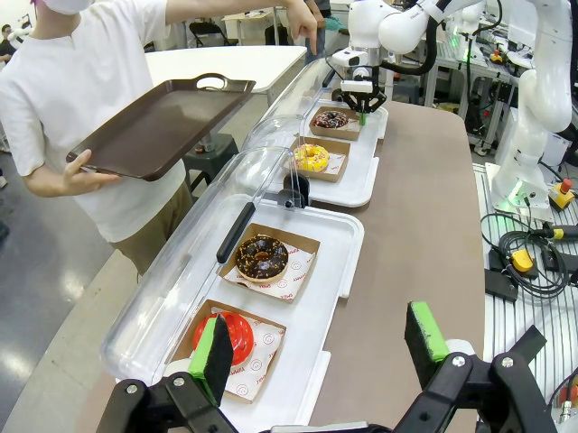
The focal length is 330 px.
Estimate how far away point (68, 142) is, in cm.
54.2
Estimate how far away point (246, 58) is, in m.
1.444
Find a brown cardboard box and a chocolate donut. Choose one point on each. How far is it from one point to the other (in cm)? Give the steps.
Brown cardboard box: pixel (340, 148), depth ≈ 79.9 cm
Chocolate donut: pixel (262, 257), depth ≈ 56.2 cm
Offset in the image plane ≈ 30.1 cm
Depth offset = 79.9 - 56.2 = 23.7 cm
Total distance = √(offset in the image plane² + depth offset²) = √(30.1² + 23.7²) = 38.3 cm
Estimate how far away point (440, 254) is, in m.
0.583
